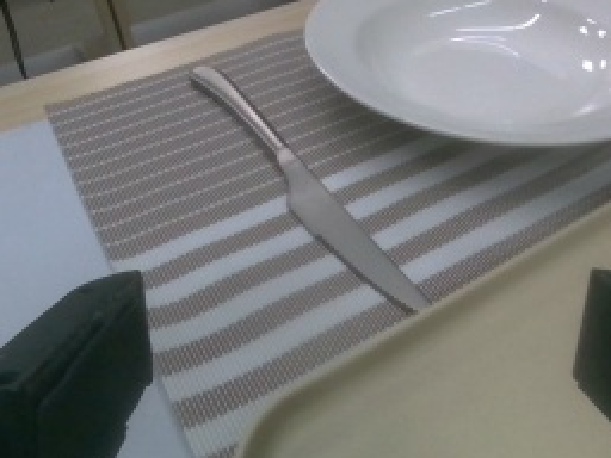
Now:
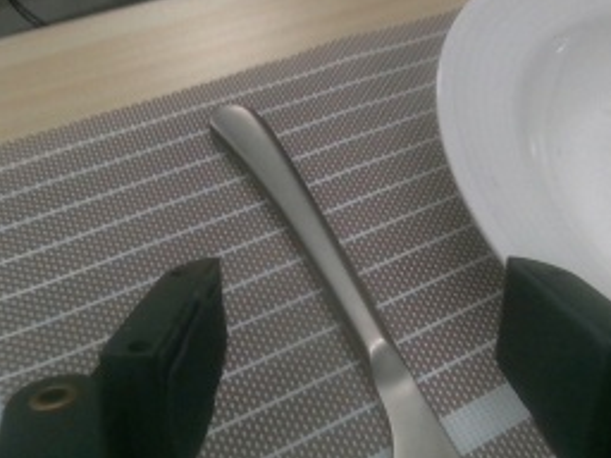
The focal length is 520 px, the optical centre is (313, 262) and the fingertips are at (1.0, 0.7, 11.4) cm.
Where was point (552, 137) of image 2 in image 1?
[381, 60]
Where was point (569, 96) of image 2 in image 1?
[394, 42]
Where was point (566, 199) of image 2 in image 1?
[395, 84]
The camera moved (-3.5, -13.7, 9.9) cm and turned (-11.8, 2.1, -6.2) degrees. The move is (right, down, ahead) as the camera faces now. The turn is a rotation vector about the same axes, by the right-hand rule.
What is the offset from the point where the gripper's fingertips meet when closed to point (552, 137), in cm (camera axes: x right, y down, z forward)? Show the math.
Match in image 1: (381, 60)
Lens distortion: small
Without the rotation = (381, 60) rotated by (11.8, -2.1, 6.2) degrees = (398, -65)
Parallax in y = -65 - 137 = -202 px
Pixels from centre = -65 - 262 = -327 px
Depth = (focal length * move down - pixels from centre * move ahead) / parallax = (520 * (-13.7) - (-327) * 9.9) / (-202) = (-7124 - (-3237.3)) / (-202) = -3886.7 / (-202) = 19.2 cm
Right of the camera = (x - centre x) * depth / focal length = (552 - 313) * 19.2 / 520 = 8.8 cm
Down from the camera = (y - centre y) * depth / focal length = (137 - 262) * 19.2 / 520 = -4.6 cm
Offset = (right, down, depth) - fingertips = (8.8, -4.6, 19.2) - (1.0, 0.7, 11.4) = (7.8, -5.3, 7.8) cm
Between the fingers? no
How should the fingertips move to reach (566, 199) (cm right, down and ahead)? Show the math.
Match in image 1: (395, 84)
Lens distortion: small
Without the rotation = (395, 84) rotated by (11.8, -2.1, 6.2) degrees = (409, -35)
Parallax in y = -35 - 199 = -234 px
Pixels from centre = -35 - 262 = -297 px
Depth = (focal length * move down - pixels from centre * move ahead) / parallax = (520 * (-13.7) - (-297) * 9.9) / (-234) = (-7124 - (-2940.3)) / (-234) = -4183.7 / (-234) = 17.9 cm
Right of the camera = (x - centre x) * depth / focal length = (566 - 313) * 17.9 / 520 = 8.7 cm
Down from the camera = (y - centre y) * depth / focal length = (199 - 262) * 17.9 / 520 = -2.2 cm
Offset = (right, down, depth) - fingertips = (8.7, -2.2, 17.9) - (1.0, 0.7, 11.4) = (7.7, -2.9, 6.5) cm
Between the fingers? no
